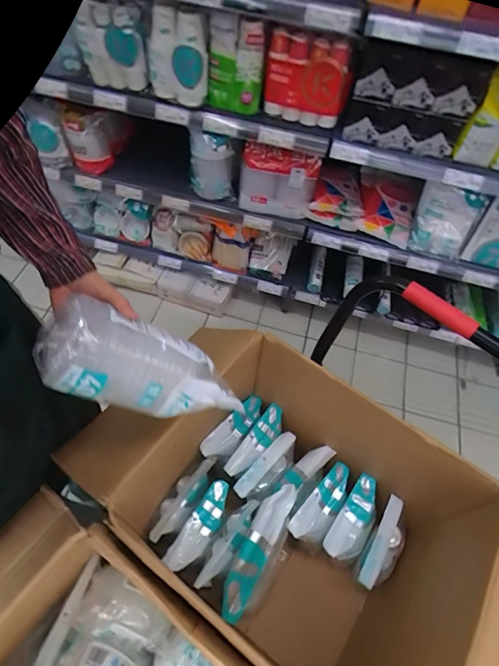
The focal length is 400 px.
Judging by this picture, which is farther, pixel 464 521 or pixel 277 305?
pixel 277 305

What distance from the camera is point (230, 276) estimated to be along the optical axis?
152.0 centimetres

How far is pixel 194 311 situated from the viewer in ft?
5.29

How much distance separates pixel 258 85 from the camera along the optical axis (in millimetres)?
956

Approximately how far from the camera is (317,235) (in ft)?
3.99

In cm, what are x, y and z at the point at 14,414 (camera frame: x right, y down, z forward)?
(-31.0, 10.7, 52.5)

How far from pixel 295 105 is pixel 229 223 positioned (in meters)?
0.43

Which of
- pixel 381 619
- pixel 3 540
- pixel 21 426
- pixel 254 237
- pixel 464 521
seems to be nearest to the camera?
pixel 21 426

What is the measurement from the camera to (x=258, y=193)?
1177 mm

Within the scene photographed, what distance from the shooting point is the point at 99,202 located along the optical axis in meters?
1.45

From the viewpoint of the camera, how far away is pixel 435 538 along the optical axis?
966 millimetres

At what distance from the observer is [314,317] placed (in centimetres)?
157.5

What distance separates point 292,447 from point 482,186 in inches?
29.65

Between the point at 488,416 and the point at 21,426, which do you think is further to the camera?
the point at 488,416

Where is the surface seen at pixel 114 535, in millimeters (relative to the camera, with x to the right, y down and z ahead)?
(-202, 303, 596)

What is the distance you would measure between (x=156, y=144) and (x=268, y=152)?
44.8 centimetres

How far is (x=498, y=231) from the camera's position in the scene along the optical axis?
1039mm

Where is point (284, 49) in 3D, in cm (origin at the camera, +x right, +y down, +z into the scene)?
(8.0, -63.8, 89.6)

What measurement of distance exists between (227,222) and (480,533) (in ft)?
3.57

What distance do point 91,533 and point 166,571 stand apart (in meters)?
0.12

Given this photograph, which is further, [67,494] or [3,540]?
[67,494]

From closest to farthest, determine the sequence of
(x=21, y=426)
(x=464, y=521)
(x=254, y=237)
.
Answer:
(x=21, y=426) < (x=464, y=521) < (x=254, y=237)

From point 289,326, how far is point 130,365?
1185mm
